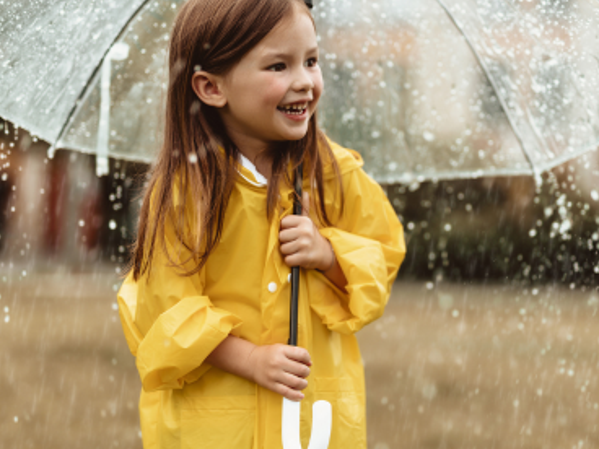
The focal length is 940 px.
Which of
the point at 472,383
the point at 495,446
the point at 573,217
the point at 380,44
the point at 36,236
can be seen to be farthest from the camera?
the point at 36,236

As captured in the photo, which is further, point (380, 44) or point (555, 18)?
point (380, 44)

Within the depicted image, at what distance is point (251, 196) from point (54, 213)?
29837mm

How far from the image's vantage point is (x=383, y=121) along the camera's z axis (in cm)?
333

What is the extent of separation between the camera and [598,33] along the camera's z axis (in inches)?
108

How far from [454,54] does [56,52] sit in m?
1.29

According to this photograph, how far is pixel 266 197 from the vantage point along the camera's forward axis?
2129 mm

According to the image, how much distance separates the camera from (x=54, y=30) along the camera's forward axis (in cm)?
290

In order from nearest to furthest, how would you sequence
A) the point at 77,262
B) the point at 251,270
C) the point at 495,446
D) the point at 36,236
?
the point at 251,270, the point at 495,446, the point at 77,262, the point at 36,236

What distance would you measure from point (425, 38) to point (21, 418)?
376cm

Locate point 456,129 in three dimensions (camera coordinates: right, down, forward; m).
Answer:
(0.55, -0.33, 3.27)

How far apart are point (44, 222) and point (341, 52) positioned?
1193 inches

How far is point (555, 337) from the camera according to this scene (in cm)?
1040

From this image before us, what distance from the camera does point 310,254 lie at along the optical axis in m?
2.06

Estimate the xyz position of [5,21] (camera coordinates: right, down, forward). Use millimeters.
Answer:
(-864, -597, 2840)

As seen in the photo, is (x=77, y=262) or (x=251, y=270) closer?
(x=251, y=270)

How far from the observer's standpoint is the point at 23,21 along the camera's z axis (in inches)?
113

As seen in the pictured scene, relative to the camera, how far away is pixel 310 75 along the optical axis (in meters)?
2.10

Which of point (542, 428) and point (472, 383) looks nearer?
point (542, 428)

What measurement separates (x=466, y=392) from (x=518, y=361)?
184 centimetres

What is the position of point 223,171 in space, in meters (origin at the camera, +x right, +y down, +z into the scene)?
(-0.17, -0.12, 2.10)

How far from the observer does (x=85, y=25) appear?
9.63 feet

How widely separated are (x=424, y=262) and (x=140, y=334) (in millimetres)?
16633
